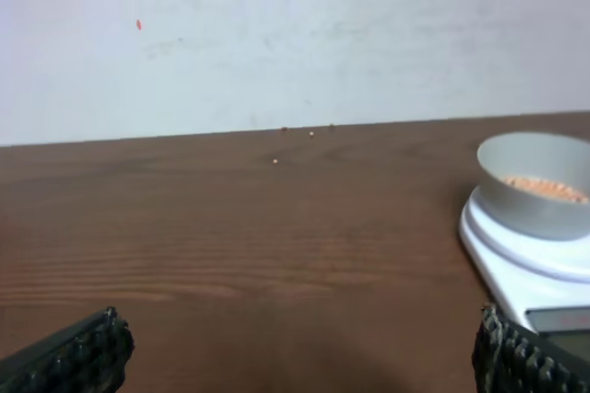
For alignment with the bowl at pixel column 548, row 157, what lateral step should the arm take?
Options: 0.232 metres to the right | 0.232 metres to the left
0.232 metres to the right
Should the hand be moved left or right to match up with the white scale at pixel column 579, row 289?
Options: right | left
right
Along the viewing direction, how far away is the white scale?
Options: 0.189 metres | 0.273 metres | 0.396 metres
0.273 metres
How far ahead of your fingertips is the bowl, counting only the way the gripper faces?
Options: 0.123 metres | 0.264 metres
0.264 metres
